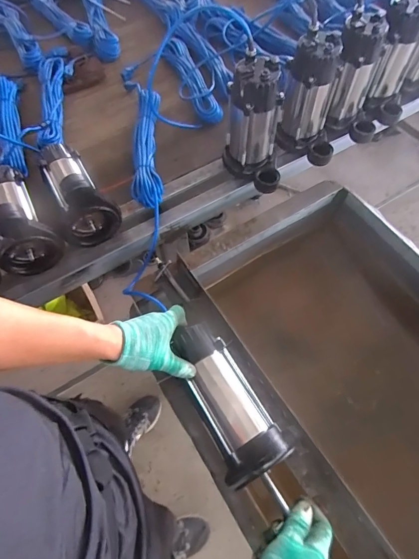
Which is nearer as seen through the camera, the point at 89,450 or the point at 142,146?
the point at 89,450

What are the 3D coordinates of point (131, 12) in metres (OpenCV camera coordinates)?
(-0.260, -0.895, 1.196)

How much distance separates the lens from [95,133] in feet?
3.063

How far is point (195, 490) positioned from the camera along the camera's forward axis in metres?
1.213

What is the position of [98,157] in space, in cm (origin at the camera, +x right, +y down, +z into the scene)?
(-28.3, -30.9, 90.8)

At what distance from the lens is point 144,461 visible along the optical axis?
4.139 feet

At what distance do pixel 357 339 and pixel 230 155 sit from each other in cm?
51.1

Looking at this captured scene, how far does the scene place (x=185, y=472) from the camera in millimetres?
1237

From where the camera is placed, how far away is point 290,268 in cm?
84.0

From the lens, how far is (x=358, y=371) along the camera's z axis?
80.1 centimetres

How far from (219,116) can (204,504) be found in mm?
1204

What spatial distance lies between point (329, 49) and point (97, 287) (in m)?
1.244

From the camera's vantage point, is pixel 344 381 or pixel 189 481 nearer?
pixel 344 381

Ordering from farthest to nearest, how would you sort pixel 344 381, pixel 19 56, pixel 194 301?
pixel 19 56 > pixel 344 381 > pixel 194 301

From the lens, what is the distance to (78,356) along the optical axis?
454 millimetres

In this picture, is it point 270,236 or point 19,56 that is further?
point 19,56

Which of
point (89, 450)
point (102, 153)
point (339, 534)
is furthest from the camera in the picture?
point (102, 153)

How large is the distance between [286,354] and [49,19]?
128.3cm

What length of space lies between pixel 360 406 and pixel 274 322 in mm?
255

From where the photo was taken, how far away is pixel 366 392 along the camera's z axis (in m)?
0.782

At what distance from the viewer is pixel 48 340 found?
1.376 feet

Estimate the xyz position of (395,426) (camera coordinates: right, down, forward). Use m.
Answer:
(0.384, 0.304, 0.737)

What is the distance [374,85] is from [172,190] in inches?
22.42
